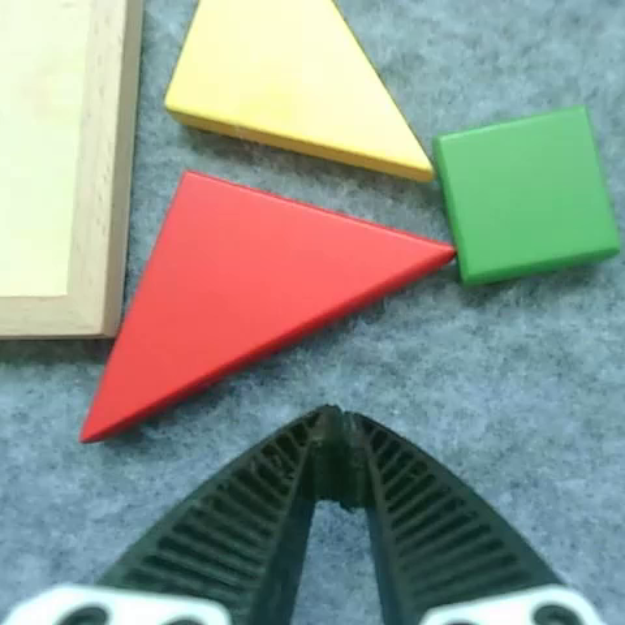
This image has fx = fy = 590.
With the gripper opened to 8.1 centimeters, will the green square fit between the fingers?
a) Yes
b) No
Answer:
a
Which has the larger distance to the camera, the wooden tray or the green square?
a) the green square
b) the wooden tray
Answer:
b
